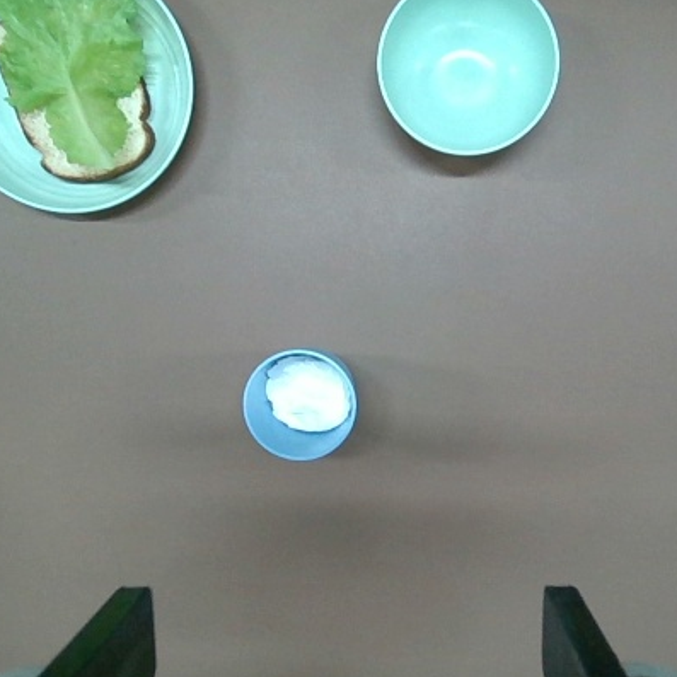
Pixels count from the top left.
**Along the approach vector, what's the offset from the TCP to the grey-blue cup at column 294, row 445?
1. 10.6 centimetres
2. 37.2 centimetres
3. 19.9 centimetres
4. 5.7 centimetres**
2

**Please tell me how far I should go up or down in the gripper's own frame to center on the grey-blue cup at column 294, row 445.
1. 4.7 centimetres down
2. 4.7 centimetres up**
1

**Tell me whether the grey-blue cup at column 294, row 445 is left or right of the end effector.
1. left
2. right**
1

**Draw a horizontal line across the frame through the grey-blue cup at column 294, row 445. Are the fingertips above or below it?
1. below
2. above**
1

